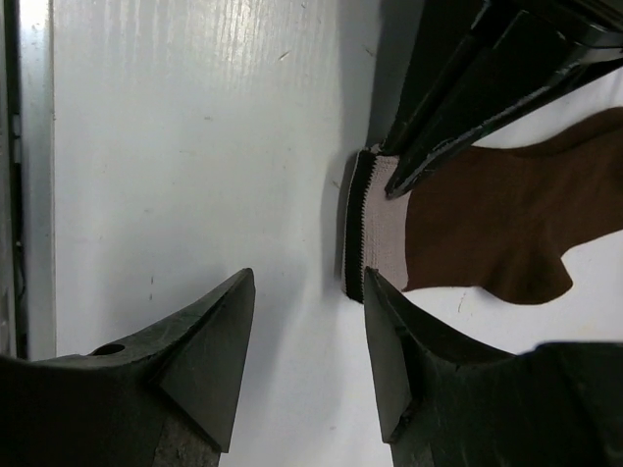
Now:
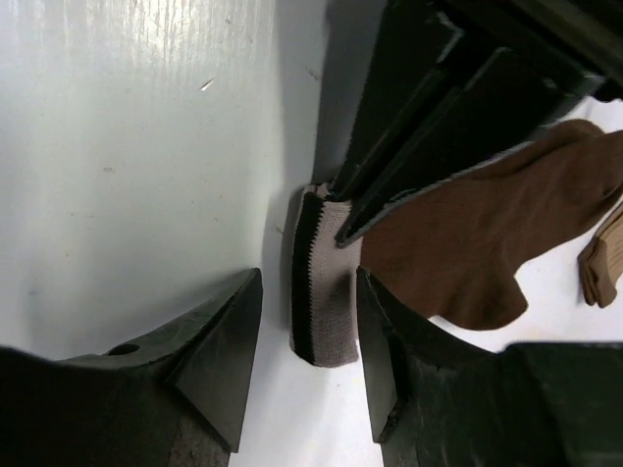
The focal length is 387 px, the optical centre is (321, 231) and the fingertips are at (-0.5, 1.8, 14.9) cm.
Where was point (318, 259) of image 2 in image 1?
[370, 206]
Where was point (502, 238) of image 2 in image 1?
[547, 218]
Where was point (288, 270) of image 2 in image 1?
[343, 220]
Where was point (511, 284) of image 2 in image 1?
[553, 259]
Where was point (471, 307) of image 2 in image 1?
[514, 282]
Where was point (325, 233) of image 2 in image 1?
[376, 182]
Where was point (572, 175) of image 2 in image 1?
[621, 161]
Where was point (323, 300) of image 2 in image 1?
[373, 244]
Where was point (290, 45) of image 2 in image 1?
[351, 26]
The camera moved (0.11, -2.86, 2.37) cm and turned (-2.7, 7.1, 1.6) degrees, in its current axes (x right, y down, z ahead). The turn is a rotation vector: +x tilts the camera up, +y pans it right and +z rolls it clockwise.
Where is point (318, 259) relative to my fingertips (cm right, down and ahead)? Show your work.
Same point in image 1: (370, 206)
Lens distortion: small
With the camera's turn undone = (370, 206) rotated by (2.7, -7.1, -1.6) degrees = (321, 187)
Disparity in y = 187 - 259 = -72 px
Pixels from centre = 187 - 231 = -44 px
Depth = (focal length * move down - pixels from centre * move ahead) / disparity = (387 * (-2.86) - (-44) * 2.37) / (-72) = (-1106.82 - (-104.28)) / (-72) = -1002.54 / (-72) = 13.9 cm
Right of the camera = (x - centre x) * depth / focal length = (318 - 321) * 13.9 / 387 = -0.1 cm
Down from the camera = (y - centre y) * depth / focal length = (259 - 231) * 13.9 / 387 = 1.0 cm
Offset = (right, down, depth) - fingertips = (-0.1, 1.0, 13.9) - (-0.5, 1.8, 14.9) = (0.4, -0.8, -1.0) cm
Between the fingers? maybe
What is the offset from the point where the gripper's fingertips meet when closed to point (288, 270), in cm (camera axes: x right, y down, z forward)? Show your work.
Same point in image 1: (343, 220)
Lens distortion: small
With the camera's turn undone = (343, 220) rotated by (2.7, -7.1, -1.6) degrees = (294, 202)
Disparity in y = 202 - 270 = -68 px
Pixels from centre = 202 - 231 = -29 px
Depth = (focal length * move down - pixels from centre * move ahead) / disparity = (387 * (-2.86) - (-29) * 2.37) / (-68) = (-1106.82 - (-68.73)) / (-68) = -1038.09 / (-68) = 15.3 cm
Right of the camera = (x - centre x) * depth / focal length = (288 - 321) * 15.3 / 387 = -1.3 cm
Down from the camera = (y - centre y) * depth / focal length = (270 - 231) * 15.3 / 387 = 1.5 cm
Offset = (right, down, depth) - fingertips = (-1.3, 1.5, 15.3) - (-0.5, 1.8, 14.9) = (-0.8, -0.3, 0.4) cm
Between the fingers? yes
